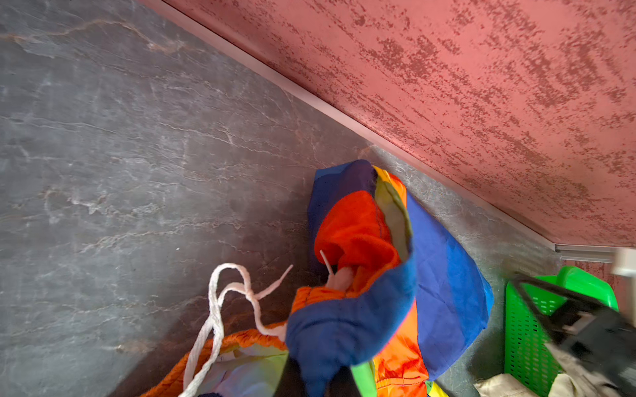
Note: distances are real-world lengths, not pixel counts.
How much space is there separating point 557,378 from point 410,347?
0.247 m

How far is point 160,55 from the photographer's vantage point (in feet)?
0.790

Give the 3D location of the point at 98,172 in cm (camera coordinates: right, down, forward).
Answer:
(-20.2, -2.1, 20.6)

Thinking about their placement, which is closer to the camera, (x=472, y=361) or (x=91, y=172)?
(x=91, y=172)

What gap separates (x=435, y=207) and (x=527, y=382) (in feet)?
1.107

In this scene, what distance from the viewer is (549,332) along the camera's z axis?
264 mm

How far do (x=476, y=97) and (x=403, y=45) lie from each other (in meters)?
0.110

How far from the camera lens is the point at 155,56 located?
0.781ft

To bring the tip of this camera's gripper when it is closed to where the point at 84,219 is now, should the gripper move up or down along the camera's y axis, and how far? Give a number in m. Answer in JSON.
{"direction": "up", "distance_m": 0.032}

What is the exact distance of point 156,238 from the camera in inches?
8.64

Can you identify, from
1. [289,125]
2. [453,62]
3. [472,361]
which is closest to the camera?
[453,62]

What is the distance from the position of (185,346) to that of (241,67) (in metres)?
0.297

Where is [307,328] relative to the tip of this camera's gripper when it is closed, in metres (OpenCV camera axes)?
(-0.002, -0.006, -0.013)

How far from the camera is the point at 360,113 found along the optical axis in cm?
35.1

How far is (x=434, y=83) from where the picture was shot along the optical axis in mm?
263

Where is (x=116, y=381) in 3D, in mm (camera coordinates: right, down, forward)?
(-175, 152, 195)

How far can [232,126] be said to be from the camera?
0.265 meters

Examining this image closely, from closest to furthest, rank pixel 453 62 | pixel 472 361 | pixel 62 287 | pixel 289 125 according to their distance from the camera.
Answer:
pixel 62 287 < pixel 453 62 < pixel 289 125 < pixel 472 361

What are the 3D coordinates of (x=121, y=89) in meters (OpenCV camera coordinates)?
(-0.194, -0.100, 0.222)

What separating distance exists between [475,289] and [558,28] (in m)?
0.305

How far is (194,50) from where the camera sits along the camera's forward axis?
257mm

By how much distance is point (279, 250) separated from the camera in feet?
0.891

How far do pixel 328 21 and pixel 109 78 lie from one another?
0.225m

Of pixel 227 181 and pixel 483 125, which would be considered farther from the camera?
pixel 483 125

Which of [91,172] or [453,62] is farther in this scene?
[453,62]

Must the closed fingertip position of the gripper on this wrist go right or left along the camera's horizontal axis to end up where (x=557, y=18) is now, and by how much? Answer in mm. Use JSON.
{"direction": "right", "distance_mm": 193}

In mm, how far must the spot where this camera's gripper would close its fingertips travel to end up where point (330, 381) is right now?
34
